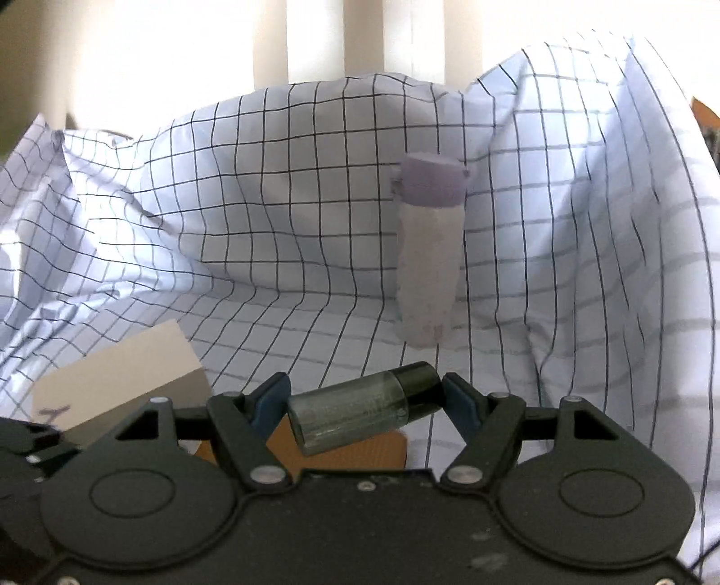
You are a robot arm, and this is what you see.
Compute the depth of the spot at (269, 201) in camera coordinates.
378 mm
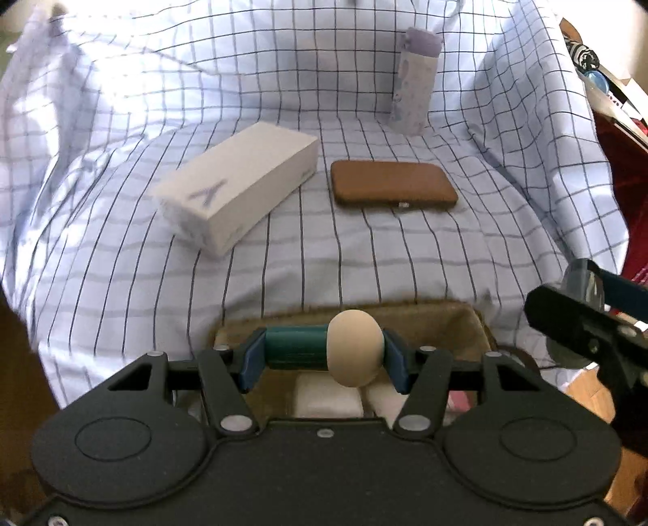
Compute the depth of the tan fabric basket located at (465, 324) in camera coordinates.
244 mm
